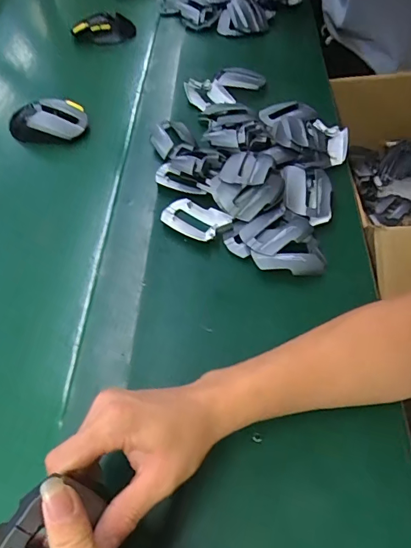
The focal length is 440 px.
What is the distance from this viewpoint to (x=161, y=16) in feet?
2.695

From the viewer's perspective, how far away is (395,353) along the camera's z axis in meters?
0.354

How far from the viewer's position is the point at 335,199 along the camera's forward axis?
0.529m

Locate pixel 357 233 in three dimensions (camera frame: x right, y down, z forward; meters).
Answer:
(0.181, -0.049, 0.523)

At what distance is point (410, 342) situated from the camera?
0.351 metres

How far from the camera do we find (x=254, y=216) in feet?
1.660

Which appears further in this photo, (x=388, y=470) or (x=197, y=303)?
(x=197, y=303)

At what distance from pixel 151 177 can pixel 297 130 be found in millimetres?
195

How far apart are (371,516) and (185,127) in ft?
1.664

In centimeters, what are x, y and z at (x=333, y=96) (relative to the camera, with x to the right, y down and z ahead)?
(23.9, -33.2, 81.9)

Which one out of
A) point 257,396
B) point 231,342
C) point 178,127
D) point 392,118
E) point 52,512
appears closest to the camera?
point 52,512

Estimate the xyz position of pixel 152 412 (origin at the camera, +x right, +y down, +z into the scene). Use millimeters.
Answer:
(-35, 90, 287)

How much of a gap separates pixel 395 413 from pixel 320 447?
79mm

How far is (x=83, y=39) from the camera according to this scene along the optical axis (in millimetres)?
791

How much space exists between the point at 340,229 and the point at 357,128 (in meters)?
0.513

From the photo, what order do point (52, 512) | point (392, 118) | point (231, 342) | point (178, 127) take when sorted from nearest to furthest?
point (52, 512) < point (231, 342) < point (178, 127) < point (392, 118)

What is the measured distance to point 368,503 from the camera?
0.350 metres

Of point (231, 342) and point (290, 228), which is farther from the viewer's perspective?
point (290, 228)

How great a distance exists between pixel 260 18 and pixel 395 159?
0.361m

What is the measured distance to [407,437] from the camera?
1.269 feet

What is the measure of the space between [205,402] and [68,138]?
45.9cm

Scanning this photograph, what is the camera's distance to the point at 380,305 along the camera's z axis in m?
0.384

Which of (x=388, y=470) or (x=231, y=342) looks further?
(x=231, y=342)
